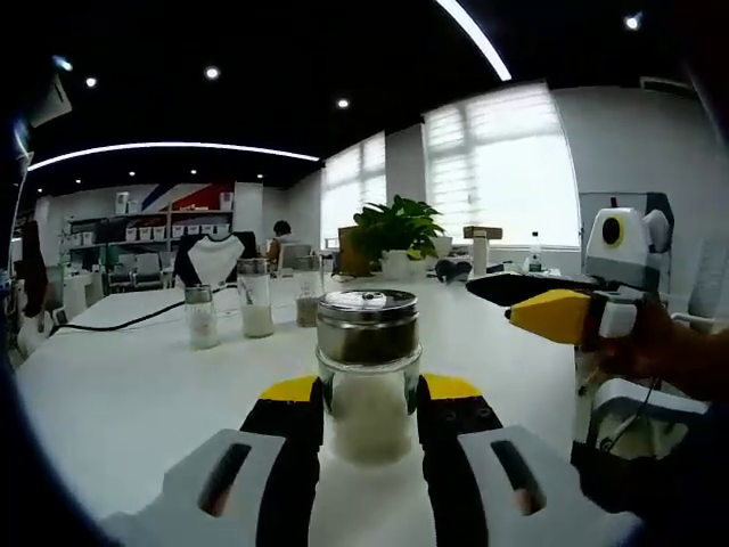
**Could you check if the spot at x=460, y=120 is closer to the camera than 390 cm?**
yes

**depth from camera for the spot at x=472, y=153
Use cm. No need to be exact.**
Around 219 cm.

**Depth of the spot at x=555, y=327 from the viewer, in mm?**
Its depth is about 91 mm.

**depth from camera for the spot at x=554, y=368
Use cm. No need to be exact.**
I'd estimate 19 cm.

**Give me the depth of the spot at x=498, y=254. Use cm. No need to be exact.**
Looks like 211 cm.

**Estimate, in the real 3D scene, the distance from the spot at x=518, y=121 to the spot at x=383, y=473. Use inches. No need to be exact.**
Approximately 108 in.

